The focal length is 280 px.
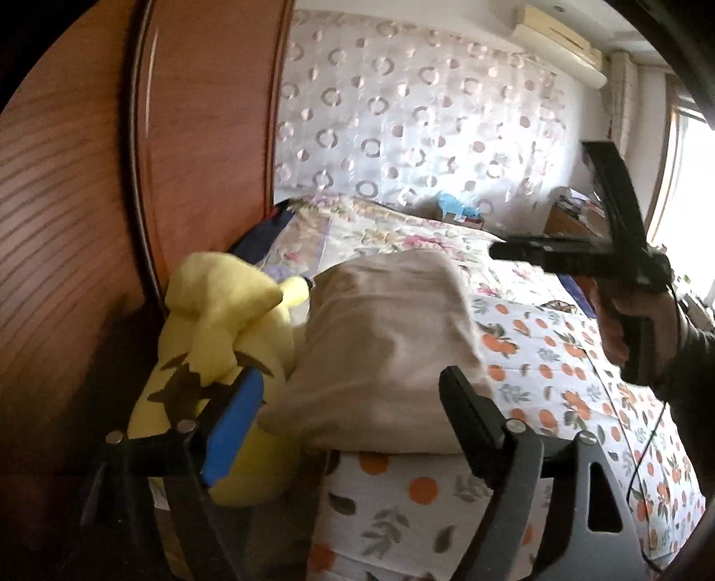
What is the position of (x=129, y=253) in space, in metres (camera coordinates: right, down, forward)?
(-0.438, -0.093, 0.413)

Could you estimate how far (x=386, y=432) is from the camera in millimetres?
154

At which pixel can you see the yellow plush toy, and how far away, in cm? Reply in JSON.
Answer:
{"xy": [224, 339], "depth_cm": 28.8}

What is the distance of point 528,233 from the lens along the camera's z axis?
1.906 m

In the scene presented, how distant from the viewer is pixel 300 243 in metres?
0.831

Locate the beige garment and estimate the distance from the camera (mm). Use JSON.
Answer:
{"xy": [384, 348], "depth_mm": 191}

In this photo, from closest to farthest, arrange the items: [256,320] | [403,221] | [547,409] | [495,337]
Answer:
[547,409], [495,337], [256,320], [403,221]

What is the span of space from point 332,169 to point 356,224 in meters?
0.956

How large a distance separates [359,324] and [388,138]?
1.860 metres

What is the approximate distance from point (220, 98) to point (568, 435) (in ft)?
3.001

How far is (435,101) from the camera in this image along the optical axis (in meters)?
1.457

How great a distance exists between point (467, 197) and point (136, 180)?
2.040 meters

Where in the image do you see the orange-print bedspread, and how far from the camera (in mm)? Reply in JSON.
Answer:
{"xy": [557, 379], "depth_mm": 221}

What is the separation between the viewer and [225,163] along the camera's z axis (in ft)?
2.183

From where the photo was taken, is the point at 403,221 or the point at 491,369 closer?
the point at 491,369

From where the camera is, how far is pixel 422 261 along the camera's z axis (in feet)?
0.905

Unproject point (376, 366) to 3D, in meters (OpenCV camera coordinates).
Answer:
(0.017, 0.044, 0.180)

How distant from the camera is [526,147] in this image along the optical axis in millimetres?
1506

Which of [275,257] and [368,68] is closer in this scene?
[275,257]

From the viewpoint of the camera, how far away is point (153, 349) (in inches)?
20.46
